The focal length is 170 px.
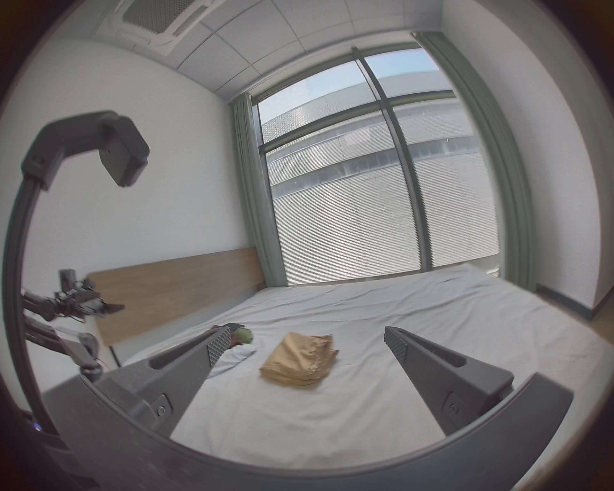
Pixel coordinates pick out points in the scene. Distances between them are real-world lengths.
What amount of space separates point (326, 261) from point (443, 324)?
1.186 metres

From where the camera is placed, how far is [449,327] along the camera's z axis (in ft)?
1.575

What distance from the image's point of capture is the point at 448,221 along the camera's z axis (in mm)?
1124

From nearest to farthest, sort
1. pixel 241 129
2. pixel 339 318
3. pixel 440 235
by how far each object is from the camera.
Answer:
pixel 339 318, pixel 440 235, pixel 241 129

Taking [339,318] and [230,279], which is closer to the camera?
[339,318]

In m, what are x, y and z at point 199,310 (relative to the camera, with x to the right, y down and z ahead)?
(-0.780, 0.472, 1.032)

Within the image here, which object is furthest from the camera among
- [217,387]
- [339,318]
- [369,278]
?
[369,278]

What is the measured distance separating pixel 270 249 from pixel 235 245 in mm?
359

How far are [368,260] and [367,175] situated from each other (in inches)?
31.41

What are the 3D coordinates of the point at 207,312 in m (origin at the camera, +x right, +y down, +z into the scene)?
(-0.748, 0.507, 1.095)

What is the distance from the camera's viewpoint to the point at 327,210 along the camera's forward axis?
1.604 metres

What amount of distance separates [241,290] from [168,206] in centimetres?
94.9

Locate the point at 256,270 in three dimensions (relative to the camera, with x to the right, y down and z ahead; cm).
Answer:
(-52.6, 26.3, 171.7)

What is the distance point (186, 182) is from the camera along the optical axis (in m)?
1.178

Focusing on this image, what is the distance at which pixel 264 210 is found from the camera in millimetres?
1665

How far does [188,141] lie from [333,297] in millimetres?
1883

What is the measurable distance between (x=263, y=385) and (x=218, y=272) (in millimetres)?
1061

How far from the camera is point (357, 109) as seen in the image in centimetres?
135.7

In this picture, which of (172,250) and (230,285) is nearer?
(172,250)

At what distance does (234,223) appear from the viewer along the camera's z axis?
1.645 meters

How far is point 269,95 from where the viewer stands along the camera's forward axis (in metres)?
1.734

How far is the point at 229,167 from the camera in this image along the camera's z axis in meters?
1.688

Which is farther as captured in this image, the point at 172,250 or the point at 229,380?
the point at 172,250
